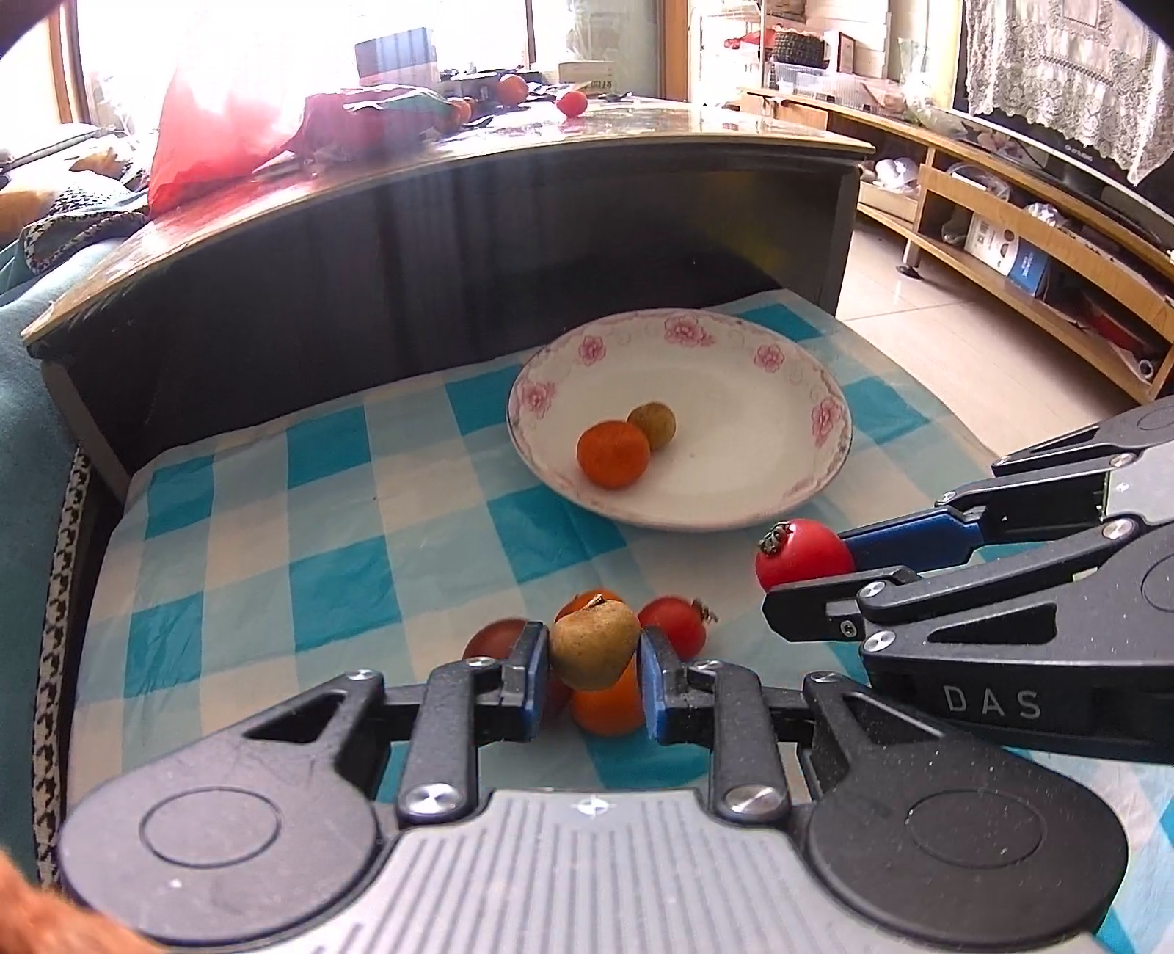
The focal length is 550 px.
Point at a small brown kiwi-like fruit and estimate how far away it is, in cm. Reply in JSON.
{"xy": [654, 419], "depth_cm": 27.6}
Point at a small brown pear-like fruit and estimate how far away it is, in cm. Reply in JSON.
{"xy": [593, 641], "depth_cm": 14.0}
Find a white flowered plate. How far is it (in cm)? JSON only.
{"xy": [764, 428], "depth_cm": 29.8}
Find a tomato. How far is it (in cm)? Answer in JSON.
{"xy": [808, 551], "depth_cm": 15.8}
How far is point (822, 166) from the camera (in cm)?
34.4
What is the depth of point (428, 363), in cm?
35.5
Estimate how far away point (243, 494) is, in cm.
28.6
